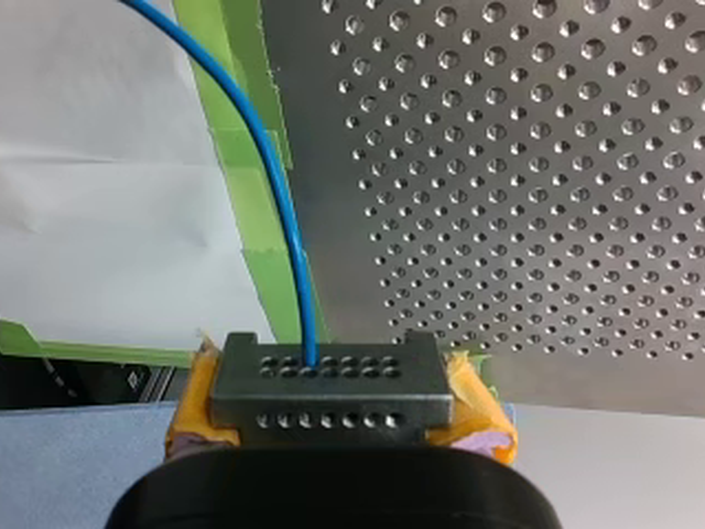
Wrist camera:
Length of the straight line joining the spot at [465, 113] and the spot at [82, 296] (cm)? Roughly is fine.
The actual distance between the spot at [465, 113] and the spot at [82, 296] is close to 34 cm.
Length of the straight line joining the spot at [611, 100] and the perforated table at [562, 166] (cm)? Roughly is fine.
The actual distance between the spot at [611, 100] and the perforated table at [562, 166] is close to 4 cm.
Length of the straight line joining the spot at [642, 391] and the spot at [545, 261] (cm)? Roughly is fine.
The actual distance between the spot at [642, 391] and the spot at [545, 261] is close to 14 cm.
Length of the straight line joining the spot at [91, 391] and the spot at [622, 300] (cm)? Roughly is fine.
The actual distance between the spot at [91, 391] and the spot at [622, 300] is close to 81 cm.
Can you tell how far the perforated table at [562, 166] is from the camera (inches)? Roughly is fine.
The perforated table at [562, 166] has a depth from the camera of 13 in.
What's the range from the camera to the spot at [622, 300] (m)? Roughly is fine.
The distance from the camera to the spot at [622, 300] is 0.40 m.
